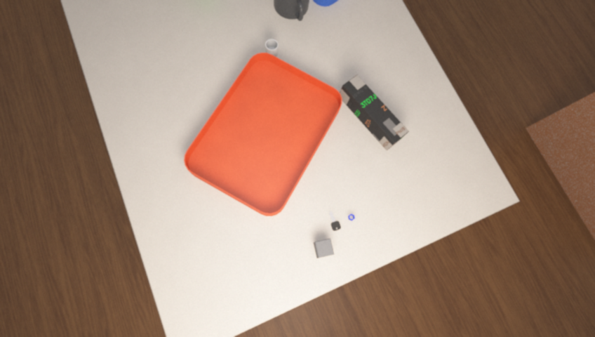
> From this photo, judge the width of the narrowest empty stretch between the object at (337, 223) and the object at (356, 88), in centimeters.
~19.1 cm
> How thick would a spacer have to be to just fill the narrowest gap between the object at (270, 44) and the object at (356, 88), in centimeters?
~17.6 cm
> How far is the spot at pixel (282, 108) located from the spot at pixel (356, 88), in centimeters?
~17.1 cm
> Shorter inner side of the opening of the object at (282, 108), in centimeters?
~23.0 cm
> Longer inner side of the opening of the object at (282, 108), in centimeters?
~32.1 cm
